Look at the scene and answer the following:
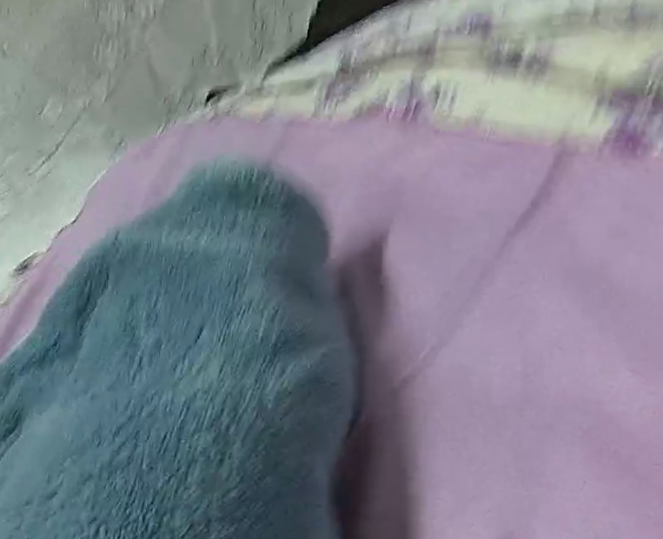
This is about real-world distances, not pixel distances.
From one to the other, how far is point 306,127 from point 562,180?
216 mm

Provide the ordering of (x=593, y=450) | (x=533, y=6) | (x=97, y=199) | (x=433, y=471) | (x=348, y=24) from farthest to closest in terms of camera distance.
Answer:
(x=97, y=199) > (x=348, y=24) > (x=533, y=6) > (x=433, y=471) > (x=593, y=450)

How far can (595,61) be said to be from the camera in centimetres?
21.1

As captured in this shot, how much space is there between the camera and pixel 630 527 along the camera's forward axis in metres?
0.097

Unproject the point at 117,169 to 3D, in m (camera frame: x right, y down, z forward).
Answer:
(-0.274, -0.144, 0.672)

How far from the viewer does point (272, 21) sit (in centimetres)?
54.3

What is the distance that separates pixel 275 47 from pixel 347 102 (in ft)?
0.842

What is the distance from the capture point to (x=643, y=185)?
0.165 meters

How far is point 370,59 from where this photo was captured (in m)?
0.374

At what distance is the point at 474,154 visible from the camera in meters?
0.234

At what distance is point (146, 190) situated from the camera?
0.498 metres

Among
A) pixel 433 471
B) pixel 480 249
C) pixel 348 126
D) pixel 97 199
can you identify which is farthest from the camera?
pixel 97 199

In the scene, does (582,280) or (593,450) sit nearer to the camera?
(593,450)

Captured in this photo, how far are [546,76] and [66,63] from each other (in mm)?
643

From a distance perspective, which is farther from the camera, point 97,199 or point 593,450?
point 97,199

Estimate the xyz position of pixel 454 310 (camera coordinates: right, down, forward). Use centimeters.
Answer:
(4.1, 1.2, 17.6)

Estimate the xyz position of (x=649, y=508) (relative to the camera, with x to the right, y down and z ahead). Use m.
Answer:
(0.074, 0.046, 0.097)

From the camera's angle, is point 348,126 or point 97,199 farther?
point 97,199

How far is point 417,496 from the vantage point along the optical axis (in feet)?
0.439

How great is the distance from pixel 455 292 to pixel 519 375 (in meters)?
0.044

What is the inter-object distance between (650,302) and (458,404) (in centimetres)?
6.6

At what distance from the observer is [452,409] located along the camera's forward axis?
0.485 ft

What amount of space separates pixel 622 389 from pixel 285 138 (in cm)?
30.1
